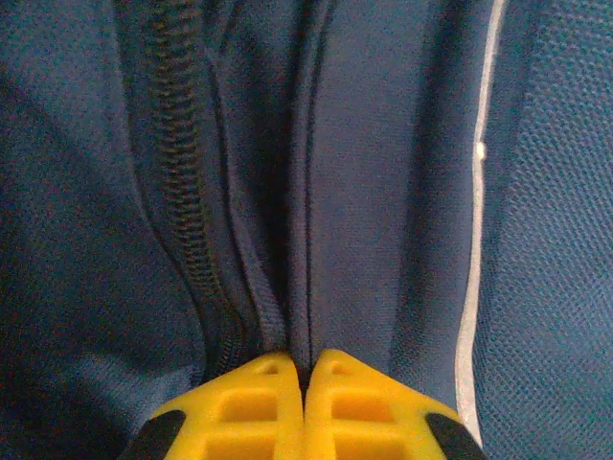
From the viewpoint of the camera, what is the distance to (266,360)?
0.084 metres

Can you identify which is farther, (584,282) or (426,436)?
(584,282)

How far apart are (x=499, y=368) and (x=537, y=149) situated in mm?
75

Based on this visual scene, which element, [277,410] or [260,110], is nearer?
[277,410]

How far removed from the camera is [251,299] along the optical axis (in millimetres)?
99

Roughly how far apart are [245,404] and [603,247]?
0.370ft

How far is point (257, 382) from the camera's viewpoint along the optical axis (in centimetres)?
7.4

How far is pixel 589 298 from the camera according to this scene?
0.389 feet

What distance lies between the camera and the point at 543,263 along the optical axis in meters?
0.114

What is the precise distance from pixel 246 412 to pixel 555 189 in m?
0.099

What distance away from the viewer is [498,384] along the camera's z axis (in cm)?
13.1

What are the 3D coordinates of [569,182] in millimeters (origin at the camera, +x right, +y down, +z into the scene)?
(74, -14, 103)

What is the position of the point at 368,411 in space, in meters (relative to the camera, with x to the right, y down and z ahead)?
(0.013, 0.035, 0.073)

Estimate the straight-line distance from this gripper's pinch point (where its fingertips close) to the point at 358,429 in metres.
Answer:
0.035

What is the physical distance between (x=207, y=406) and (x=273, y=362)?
2.0cm

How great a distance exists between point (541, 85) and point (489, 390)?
0.100 meters

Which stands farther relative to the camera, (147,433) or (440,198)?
(440,198)

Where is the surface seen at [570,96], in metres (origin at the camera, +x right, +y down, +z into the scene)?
(0.068, -0.035, 0.094)

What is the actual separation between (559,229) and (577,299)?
0.089 ft

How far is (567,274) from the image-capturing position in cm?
11.6

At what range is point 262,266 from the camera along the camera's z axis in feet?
0.329

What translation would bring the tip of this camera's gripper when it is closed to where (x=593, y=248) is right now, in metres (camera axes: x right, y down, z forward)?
(0.087, -0.030, 0.018)

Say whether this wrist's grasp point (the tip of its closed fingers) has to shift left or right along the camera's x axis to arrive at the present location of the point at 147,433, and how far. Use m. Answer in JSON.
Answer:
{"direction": "left", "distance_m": 0.024}

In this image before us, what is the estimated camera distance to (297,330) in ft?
0.315
